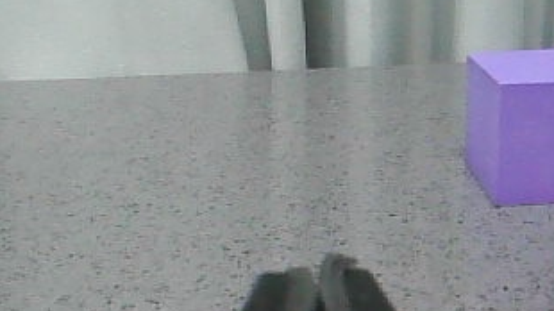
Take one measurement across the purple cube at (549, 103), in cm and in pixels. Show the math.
Actual size ~ 7.6 cm
Edge pixels: (549, 50), (549, 202)
Apparent size = 202 - 50 = 152 px
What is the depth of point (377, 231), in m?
0.388
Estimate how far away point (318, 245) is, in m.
0.377
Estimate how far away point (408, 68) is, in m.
0.653
